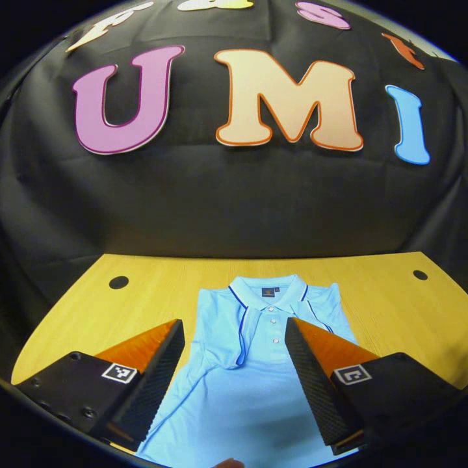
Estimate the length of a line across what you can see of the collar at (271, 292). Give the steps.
Actual size ≈ 15.1 cm
Edges: (234, 294), (307, 291)
Size in the image = √((307 - 234)² + (294 - 291)²) = 73 px
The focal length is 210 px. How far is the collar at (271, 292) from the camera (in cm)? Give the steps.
Distance from the camera = focal length · actual size / size in the image = 210 · 15.1 / 73 = 43.4 cm
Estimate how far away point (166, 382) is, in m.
0.08
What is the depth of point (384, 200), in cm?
43.0
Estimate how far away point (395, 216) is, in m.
0.46
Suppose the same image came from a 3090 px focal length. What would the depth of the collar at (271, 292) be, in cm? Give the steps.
Distance from the camera = focal length · actual size / size in the image = 3090 · 15.1 / 73 = 639.2 cm
